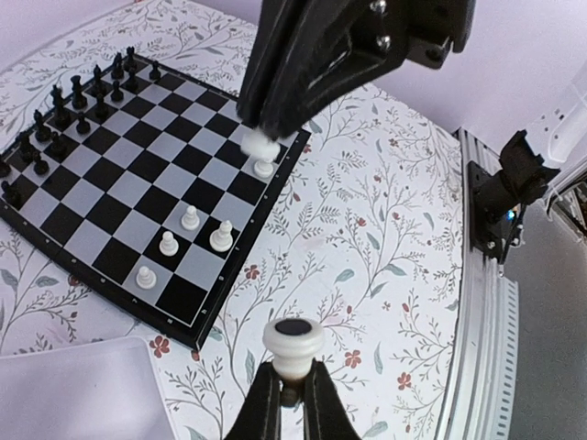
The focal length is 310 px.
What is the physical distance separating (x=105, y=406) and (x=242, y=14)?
66.9cm

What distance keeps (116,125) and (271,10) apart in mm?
267

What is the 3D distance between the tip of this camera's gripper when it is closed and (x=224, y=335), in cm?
16.3

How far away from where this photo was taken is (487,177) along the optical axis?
19.82 inches

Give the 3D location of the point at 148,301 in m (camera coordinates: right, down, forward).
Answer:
(-0.110, 0.066, 0.218)

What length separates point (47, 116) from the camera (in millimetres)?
265

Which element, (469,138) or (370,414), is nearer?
(370,414)

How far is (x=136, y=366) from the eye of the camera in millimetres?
199

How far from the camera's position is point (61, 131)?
26.2 centimetres

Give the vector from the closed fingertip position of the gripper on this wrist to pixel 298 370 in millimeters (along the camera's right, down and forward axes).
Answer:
(2, -9, -14)

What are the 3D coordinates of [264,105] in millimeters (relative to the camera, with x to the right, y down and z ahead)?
(-9, -36, 99)

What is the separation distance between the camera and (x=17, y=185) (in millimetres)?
218

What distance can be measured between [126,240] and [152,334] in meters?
0.080

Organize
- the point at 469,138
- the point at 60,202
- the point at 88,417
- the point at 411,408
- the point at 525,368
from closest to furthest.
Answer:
the point at 88,417
the point at 60,202
the point at 411,408
the point at 525,368
the point at 469,138

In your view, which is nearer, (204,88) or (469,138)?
(204,88)

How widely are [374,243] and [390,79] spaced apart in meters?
0.390

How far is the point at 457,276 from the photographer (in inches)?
14.05

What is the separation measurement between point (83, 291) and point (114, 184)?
0.331 feet

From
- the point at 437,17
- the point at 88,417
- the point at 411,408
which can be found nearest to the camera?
the point at 437,17

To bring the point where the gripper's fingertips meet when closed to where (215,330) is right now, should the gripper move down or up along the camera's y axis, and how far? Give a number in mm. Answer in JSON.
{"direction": "down", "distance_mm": 42}

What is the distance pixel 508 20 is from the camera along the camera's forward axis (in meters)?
0.396

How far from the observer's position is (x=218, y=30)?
0.481 meters

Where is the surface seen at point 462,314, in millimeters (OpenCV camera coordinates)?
(208, 120, 328)

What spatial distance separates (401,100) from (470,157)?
184mm

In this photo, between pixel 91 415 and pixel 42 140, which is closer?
pixel 91 415

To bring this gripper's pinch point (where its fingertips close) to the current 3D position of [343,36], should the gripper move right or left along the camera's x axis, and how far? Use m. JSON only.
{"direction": "right", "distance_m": 0.017}

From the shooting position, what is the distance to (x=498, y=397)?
0.280 m
